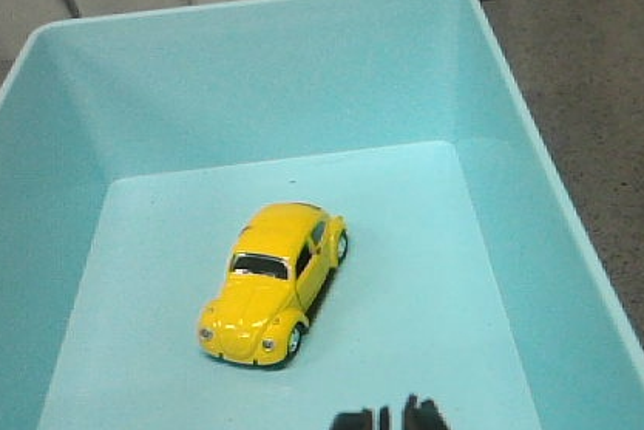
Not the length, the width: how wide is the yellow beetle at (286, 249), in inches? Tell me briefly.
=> Side to side, the width of the yellow beetle at (286, 249) is about 1.7 in.
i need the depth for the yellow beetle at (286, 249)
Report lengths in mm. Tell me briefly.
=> The estimated depth of the yellow beetle at (286, 249) from the camera is 356 mm.
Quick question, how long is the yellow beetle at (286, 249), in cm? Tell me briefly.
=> The longest side of the yellow beetle at (286, 249) is approximately 9.0 cm.
